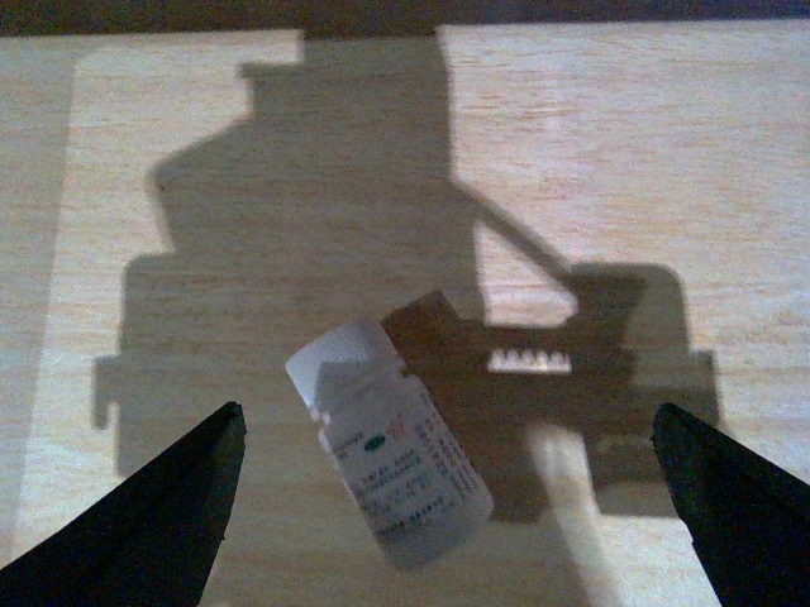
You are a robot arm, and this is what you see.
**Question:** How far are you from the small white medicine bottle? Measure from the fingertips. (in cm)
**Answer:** 1.5 cm.

